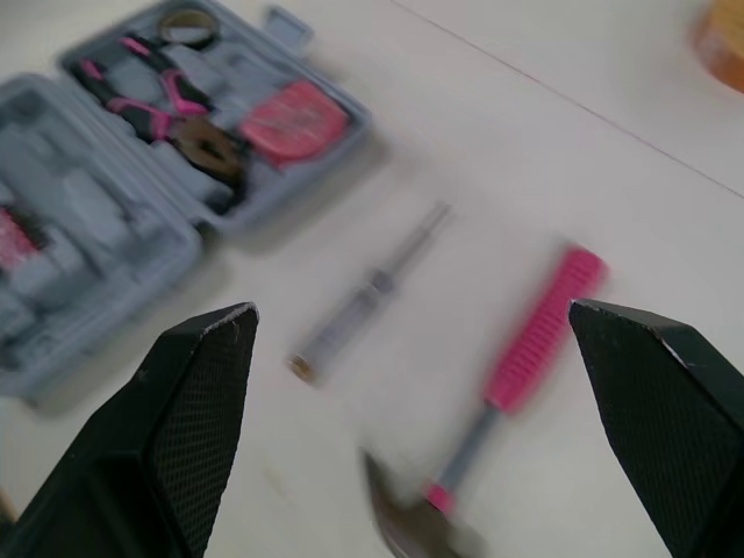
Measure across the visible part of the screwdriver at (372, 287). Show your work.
Real size ~ 13.3 cm
Edge pixels: (297, 375), (445, 203)
Size in the image = sqrt((445 - 297)**2 + (375 - 203)**2) = 227 px
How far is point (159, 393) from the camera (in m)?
0.063
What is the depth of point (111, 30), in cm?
32.5
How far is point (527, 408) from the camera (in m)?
0.219
